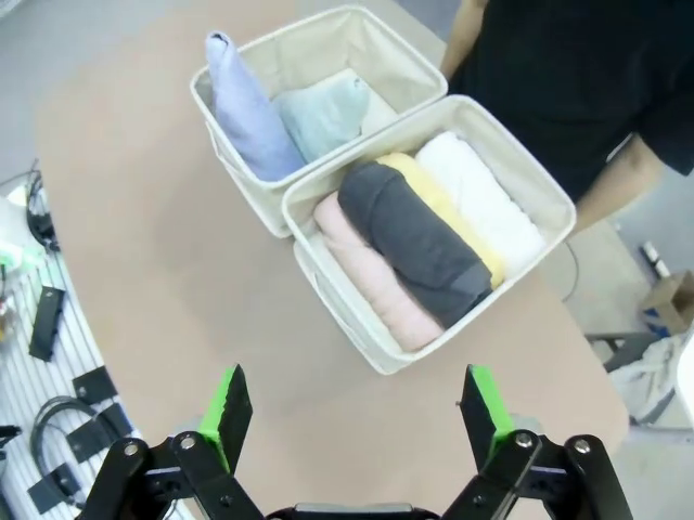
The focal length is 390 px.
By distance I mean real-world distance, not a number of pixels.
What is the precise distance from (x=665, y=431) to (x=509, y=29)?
38.11 inches

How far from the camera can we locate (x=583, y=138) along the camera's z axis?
473 millimetres

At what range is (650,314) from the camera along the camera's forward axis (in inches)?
55.21

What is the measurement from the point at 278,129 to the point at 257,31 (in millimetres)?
339

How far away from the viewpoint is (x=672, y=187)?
1.647 meters

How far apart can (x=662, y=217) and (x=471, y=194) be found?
1.880 meters

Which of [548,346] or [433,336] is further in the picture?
[548,346]

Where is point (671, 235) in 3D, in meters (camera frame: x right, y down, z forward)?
(1.711, -0.182, 1.569)

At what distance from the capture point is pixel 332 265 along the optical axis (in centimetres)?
51.5

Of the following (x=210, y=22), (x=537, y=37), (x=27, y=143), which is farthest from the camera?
(x=27, y=143)

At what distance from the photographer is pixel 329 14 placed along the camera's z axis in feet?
1.596

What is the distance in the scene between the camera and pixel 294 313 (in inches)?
19.92

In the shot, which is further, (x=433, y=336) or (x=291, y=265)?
(x=291, y=265)

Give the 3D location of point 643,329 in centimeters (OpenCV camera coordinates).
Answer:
(136.2, 27.5, 143.6)

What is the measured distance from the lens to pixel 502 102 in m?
0.535

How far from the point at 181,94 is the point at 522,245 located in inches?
23.55

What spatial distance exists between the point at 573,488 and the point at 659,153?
0.544m

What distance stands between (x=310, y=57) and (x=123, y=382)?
555 millimetres

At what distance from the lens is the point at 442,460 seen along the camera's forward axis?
1.494ft

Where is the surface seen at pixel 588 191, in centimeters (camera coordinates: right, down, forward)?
(40.2, -13.1, 56.4)

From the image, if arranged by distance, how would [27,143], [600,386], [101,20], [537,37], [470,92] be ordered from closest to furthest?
[537,37]
[600,386]
[470,92]
[27,143]
[101,20]

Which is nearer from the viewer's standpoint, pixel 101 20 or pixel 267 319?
pixel 267 319

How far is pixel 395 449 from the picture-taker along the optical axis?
46.0 centimetres
